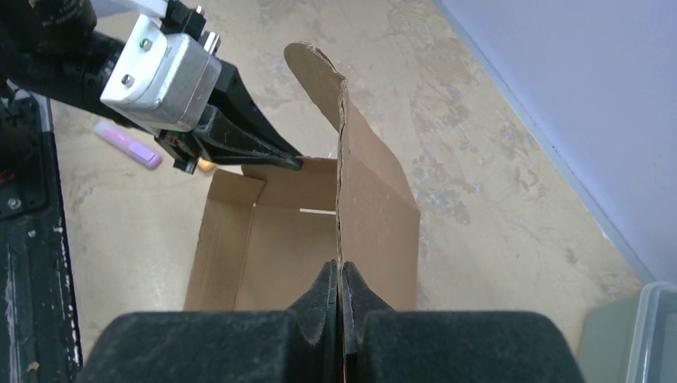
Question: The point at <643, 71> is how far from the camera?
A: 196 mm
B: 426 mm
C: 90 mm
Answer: B

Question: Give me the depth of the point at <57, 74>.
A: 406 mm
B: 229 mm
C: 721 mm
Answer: B

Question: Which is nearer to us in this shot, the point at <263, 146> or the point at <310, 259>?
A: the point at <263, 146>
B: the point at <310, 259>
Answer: A

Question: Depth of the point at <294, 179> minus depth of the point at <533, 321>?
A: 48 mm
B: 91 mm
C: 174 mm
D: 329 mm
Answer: D

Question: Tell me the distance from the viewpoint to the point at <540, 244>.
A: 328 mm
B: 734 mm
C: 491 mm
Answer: C

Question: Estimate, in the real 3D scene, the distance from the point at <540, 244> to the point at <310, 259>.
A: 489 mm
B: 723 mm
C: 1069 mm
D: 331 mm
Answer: D

